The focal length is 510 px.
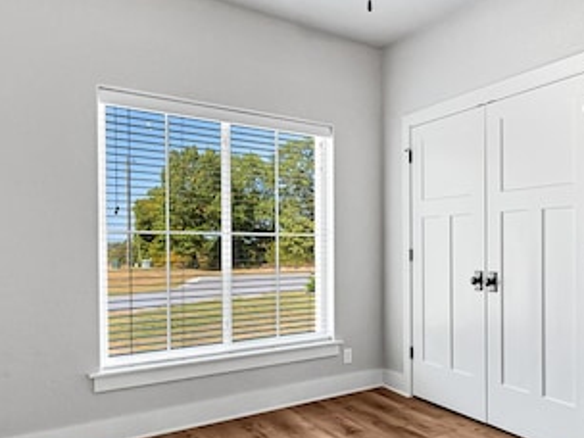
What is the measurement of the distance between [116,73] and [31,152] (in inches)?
25.8

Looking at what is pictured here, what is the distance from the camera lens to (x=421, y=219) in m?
3.73

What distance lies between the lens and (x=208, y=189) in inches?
144

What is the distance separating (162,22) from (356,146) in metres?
1.55

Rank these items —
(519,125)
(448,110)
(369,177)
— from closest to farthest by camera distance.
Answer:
1. (519,125)
2. (448,110)
3. (369,177)

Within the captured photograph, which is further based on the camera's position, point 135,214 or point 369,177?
point 369,177

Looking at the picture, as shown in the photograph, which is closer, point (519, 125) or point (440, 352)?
point (519, 125)

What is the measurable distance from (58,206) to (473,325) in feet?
8.48

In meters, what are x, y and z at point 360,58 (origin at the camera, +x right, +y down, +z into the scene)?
(0.59, -1.29, 4.15)

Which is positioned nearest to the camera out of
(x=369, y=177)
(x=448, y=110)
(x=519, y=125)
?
(x=519, y=125)

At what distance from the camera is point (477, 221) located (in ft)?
10.4

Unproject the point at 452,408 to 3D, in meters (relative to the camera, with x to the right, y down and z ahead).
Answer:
(1.13, 1.34, 3.33)

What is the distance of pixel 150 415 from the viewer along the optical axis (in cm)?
336

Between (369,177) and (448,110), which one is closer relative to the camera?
(448,110)

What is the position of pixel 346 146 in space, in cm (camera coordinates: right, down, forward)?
(47, -56, 407)

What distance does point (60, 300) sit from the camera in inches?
126

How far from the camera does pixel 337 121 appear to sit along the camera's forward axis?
4.04 metres

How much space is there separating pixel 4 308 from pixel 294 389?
181 centimetres

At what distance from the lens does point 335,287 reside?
396 centimetres

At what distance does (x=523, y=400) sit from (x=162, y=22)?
127 inches

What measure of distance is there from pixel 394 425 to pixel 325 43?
2844mm

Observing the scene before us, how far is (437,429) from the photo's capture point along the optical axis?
9.96ft

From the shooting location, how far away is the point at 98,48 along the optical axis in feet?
11.1
